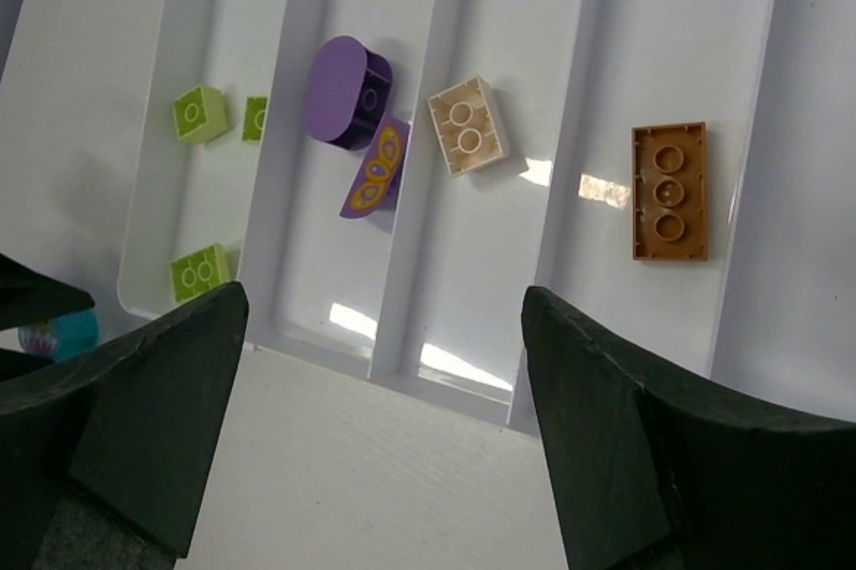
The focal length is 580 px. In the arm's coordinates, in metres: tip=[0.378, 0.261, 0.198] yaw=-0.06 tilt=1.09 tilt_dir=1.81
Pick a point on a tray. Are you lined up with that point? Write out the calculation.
Tray: at (405, 318)
Where the gripper would land, going straight down: (558, 303)
Offset right in the picture ≈ -0.089 m
Offset up in the picture ≈ -0.008 m
Picture right, in the arm's axes = (cos(yaw), sin(yaw)) = (cos(-0.06), sin(-0.06)) = (0.998, -0.060)
Picture up, in the arm's axes = (-sin(yaw), cos(yaw)) = (0.060, 0.998)
Move = offset right · picture right + offset up · picture up = -0.089 · (0.998, -0.060) + (-0.008) · (0.060, 0.998) = (-0.089, -0.003) m
Goal = tip + move = (0.378, 0.261) + (-0.089, -0.003) = (0.289, 0.258) m
Distance to move = √((-0.089)² + (-0.003)²) = 0.089 m
Lined up (within 0.02 m)? 0.089 ≥ 0.02, so no
